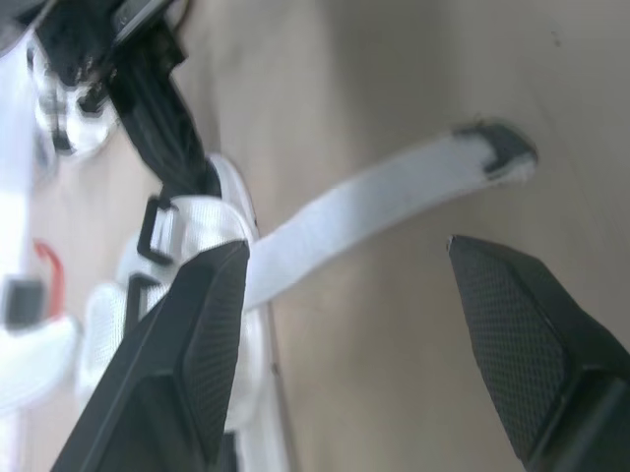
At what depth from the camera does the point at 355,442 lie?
0.504ft

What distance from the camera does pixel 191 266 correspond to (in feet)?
0.26

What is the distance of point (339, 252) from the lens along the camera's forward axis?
174mm

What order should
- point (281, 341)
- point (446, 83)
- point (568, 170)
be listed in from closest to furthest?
1. point (568, 170)
2. point (446, 83)
3. point (281, 341)

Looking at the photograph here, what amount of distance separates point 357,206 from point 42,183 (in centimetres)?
54.2

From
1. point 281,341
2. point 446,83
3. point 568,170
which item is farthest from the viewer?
point 281,341

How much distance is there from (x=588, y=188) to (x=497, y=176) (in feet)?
0.09

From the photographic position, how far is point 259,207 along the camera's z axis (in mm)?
220

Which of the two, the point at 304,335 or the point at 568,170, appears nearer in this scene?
the point at 568,170

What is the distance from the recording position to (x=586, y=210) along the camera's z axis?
114 mm

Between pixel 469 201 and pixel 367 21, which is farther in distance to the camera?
pixel 367 21

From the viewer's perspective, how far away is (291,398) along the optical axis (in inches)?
7.15

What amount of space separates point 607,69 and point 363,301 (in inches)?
4.46

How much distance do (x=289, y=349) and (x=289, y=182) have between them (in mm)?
86

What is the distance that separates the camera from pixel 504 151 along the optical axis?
131mm

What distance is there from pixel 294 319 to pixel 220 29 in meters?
0.23

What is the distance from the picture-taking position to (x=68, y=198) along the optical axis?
488mm

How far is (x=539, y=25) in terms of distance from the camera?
0.13m

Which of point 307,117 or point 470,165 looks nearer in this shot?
point 470,165

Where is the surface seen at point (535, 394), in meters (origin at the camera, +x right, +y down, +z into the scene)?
(0.037, 0.028, 0.066)

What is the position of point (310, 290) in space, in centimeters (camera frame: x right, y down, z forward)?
(-0.3, 2.6, 18.3)

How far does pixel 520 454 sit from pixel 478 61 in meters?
0.13

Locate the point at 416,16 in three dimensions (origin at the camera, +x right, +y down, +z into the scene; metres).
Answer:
(0.043, -0.094, 0.166)
